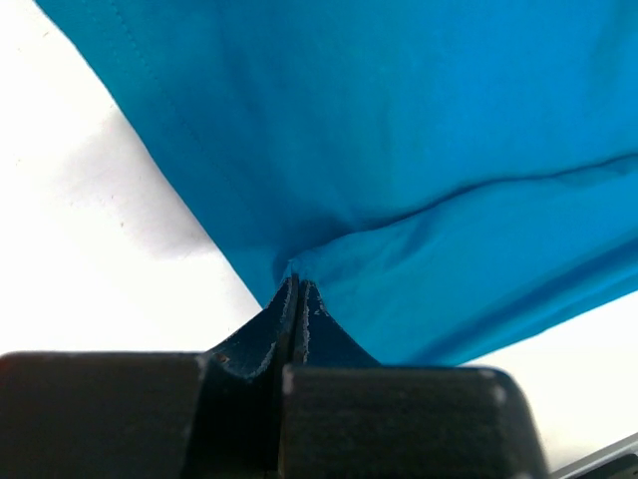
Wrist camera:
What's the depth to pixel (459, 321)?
223 mm

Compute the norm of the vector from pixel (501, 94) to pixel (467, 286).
100 mm

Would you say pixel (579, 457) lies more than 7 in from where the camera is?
yes

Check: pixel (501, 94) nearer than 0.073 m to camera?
no

